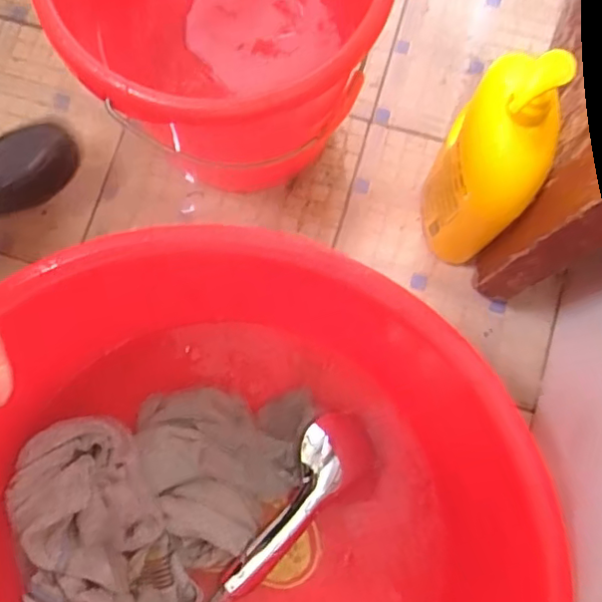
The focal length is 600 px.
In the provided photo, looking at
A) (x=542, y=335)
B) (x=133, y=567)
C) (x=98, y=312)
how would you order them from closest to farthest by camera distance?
(x=98, y=312) < (x=133, y=567) < (x=542, y=335)

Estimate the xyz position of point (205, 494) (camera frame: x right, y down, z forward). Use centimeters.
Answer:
(-10.2, 20.8, 65.0)

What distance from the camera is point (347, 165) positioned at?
761 mm

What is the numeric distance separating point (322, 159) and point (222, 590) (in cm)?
51.1

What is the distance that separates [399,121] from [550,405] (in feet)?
1.293

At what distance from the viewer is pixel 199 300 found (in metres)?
0.609

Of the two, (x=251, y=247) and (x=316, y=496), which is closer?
(x=251, y=247)

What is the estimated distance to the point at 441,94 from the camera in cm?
78.9

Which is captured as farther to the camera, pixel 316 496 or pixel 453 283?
pixel 453 283

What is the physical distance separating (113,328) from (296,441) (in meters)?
0.230

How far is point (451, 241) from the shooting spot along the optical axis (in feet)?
2.384

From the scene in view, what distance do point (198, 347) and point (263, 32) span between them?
33.2 centimetres

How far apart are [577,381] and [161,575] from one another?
495 mm

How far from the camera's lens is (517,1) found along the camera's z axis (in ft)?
2.689

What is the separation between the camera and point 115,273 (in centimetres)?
54.0

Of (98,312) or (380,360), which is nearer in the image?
(98,312)

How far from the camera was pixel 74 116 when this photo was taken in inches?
29.35

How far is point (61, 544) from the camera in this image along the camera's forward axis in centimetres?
63.2

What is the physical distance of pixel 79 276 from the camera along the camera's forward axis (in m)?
0.534

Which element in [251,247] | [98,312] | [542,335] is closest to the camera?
[251,247]

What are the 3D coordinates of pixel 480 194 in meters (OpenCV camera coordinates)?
(0.171, -0.101, 0.576)

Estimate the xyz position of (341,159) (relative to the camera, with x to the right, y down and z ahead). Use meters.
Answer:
(0.051, -0.177, 0.760)

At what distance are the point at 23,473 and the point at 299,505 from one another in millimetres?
285
